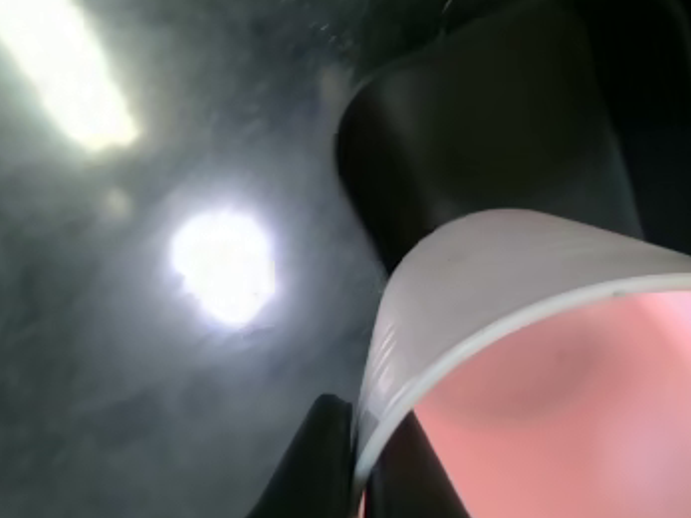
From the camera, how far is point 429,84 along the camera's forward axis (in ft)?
0.632

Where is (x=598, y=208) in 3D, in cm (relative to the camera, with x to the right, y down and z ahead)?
(8.3, -1.7, 21.3)

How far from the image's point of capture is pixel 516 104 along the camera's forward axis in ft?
0.647

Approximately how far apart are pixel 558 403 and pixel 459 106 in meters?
0.093

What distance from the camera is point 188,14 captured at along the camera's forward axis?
18.0cm

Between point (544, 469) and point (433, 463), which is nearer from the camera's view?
point (433, 463)

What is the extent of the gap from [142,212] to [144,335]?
0.149ft

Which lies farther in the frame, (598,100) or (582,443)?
(598,100)

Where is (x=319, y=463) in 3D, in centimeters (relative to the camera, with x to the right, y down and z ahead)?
(-0.3, 2.5, 7.9)

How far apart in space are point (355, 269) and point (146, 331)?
7.5 centimetres

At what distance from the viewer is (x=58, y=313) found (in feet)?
0.708

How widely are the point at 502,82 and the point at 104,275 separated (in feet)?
0.464

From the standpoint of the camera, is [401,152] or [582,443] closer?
[582,443]

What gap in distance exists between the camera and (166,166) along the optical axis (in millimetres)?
198

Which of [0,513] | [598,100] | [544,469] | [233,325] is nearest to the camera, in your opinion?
[544,469]

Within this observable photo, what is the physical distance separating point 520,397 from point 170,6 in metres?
0.140

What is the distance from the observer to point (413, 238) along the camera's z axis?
0.213 m

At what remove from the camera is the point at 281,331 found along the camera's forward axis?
0.225 m

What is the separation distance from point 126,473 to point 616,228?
0.199 m

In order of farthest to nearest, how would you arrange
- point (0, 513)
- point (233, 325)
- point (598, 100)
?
point (0, 513) > point (233, 325) > point (598, 100)

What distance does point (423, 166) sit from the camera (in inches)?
7.99

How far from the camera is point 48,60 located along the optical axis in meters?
0.182

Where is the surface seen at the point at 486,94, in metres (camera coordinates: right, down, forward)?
(0.043, -0.050, 0.195)
